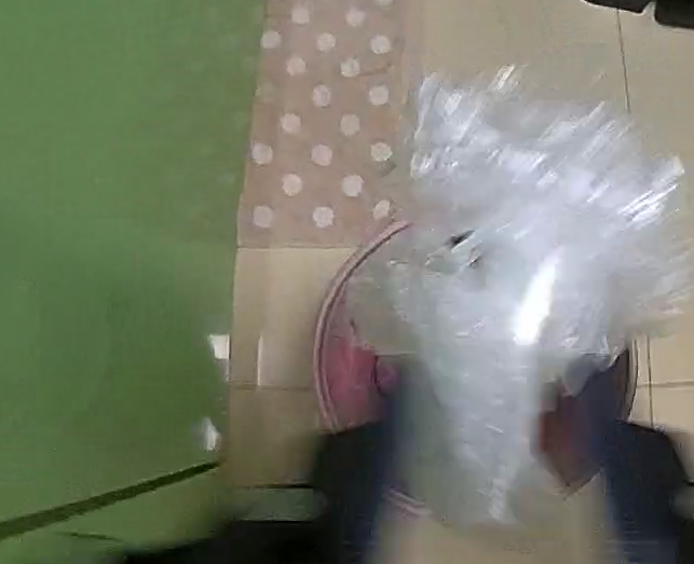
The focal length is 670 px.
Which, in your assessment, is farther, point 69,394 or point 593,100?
point 593,100

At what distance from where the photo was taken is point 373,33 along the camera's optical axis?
30.68 inches

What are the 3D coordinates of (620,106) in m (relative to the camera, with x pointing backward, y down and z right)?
(-0.753, -0.218, 0.335)

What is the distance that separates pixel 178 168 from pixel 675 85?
2.097 ft

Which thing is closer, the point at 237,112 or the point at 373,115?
the point at 237,112

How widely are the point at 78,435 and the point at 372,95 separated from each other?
573mm

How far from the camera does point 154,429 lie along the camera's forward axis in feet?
1.397

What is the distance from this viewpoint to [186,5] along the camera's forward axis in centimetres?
43.7

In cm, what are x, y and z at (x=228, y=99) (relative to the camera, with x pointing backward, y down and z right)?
(-61.3, -17.0, -11.8)

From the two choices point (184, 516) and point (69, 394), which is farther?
point (184, 516)

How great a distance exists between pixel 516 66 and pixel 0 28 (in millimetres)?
679

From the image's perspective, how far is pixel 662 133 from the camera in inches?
29.29

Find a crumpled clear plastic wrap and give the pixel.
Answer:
(529, 263)

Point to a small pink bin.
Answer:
(330, 336)

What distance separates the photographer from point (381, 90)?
764 millimetres

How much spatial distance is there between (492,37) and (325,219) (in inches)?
12.32

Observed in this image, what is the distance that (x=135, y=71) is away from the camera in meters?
0.356

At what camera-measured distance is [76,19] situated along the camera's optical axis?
0.266 meters

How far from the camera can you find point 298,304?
0.719 metres
